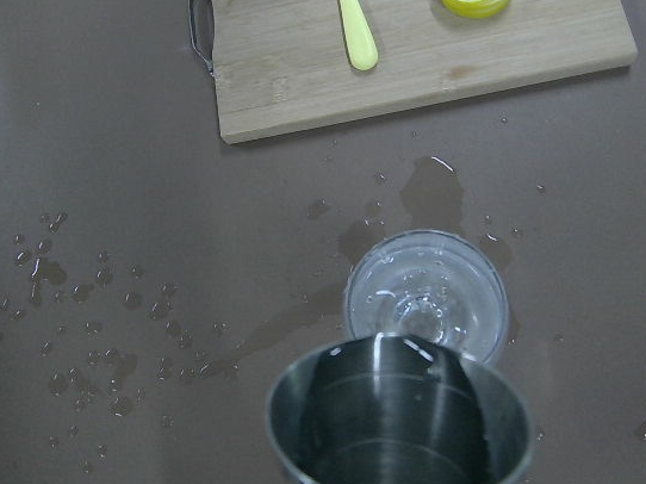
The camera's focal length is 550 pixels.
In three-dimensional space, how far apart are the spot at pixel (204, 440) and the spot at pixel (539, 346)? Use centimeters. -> roughly 25.1 cm
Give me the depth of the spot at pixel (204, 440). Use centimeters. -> roughly 41.2 cm
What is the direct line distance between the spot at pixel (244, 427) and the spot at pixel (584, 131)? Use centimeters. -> roughly 33.8 cm
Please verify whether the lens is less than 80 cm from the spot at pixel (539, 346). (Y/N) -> Y
